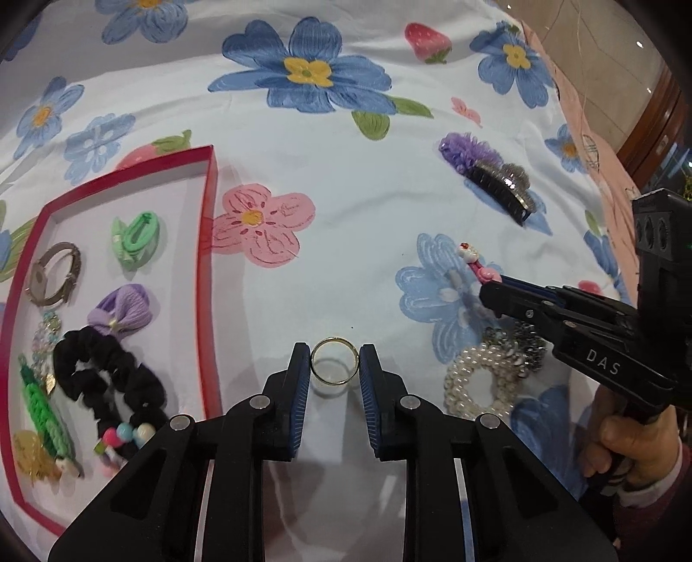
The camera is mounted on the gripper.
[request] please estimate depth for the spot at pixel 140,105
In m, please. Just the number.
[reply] 0.209
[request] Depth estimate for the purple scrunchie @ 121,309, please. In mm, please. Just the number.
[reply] 121
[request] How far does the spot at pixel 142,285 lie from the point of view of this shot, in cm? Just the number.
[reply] 14.6
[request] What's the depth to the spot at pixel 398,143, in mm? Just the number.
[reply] 266
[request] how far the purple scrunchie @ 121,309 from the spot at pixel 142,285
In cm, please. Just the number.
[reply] 2.9
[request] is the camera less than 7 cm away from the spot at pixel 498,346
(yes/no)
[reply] No.
